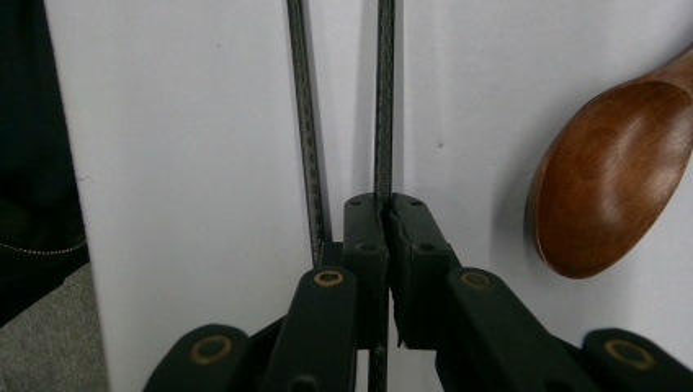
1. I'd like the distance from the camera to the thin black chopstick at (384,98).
0.110m
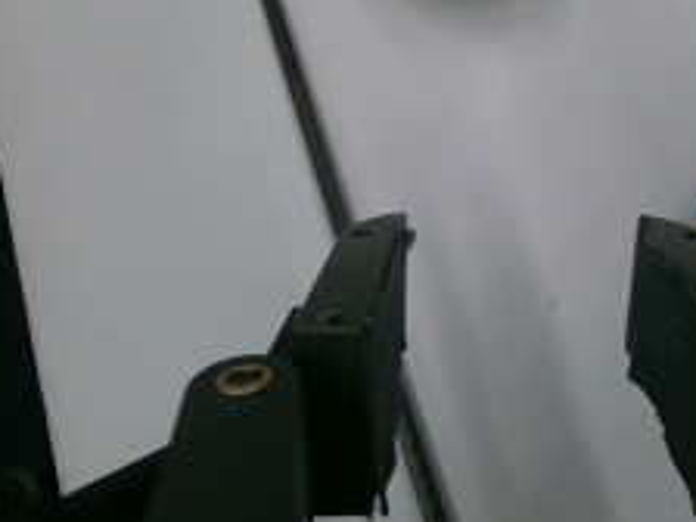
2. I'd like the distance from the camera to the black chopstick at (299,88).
0.172m
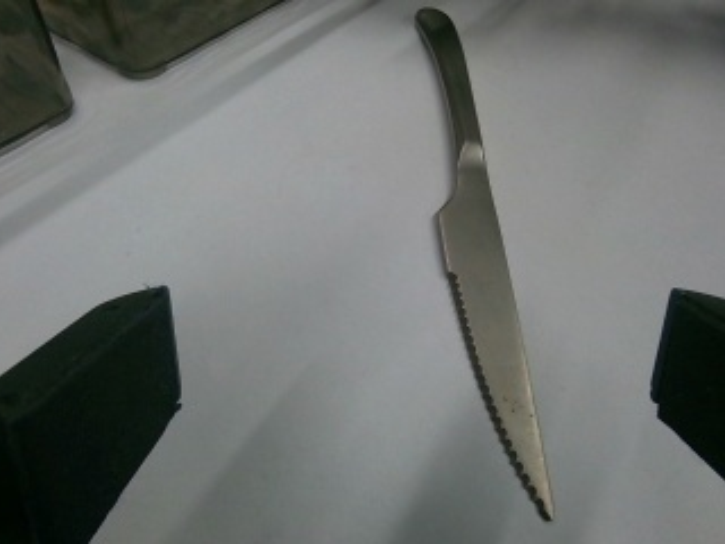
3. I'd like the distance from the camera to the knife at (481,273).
0.157m
